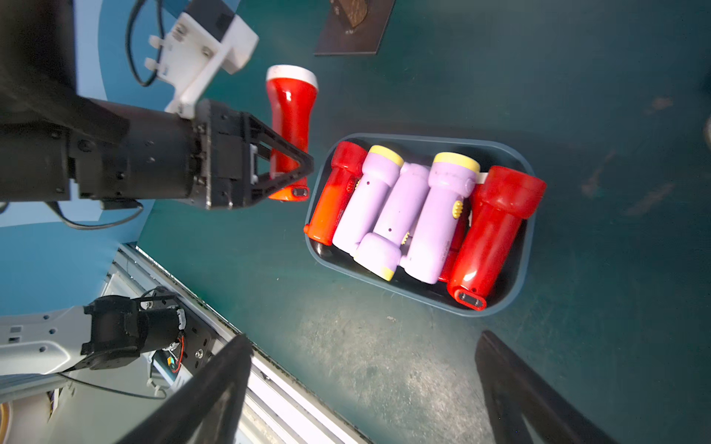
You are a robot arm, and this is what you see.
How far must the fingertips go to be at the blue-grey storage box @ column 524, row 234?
207 millimetres
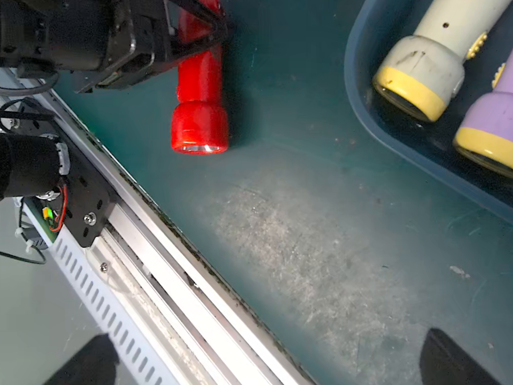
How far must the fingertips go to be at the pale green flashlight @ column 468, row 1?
208 millimetres
